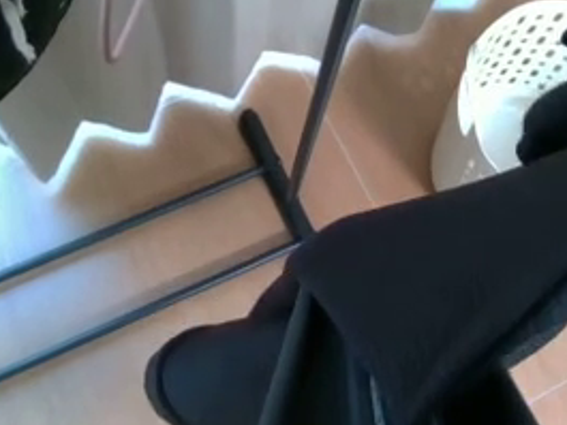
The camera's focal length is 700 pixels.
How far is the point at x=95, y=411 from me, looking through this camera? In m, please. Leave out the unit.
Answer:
1.196
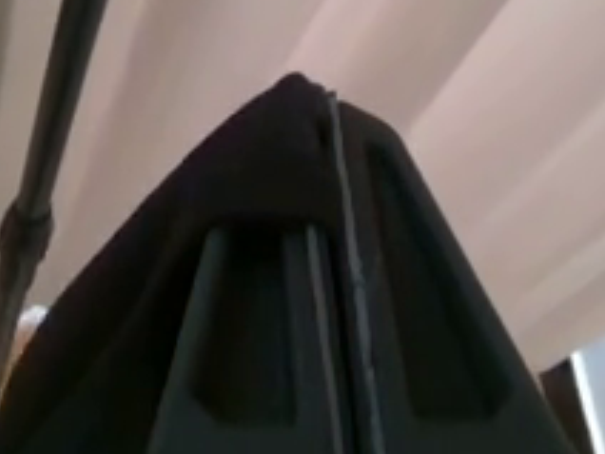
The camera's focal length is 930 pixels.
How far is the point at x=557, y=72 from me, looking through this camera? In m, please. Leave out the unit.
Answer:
0.884
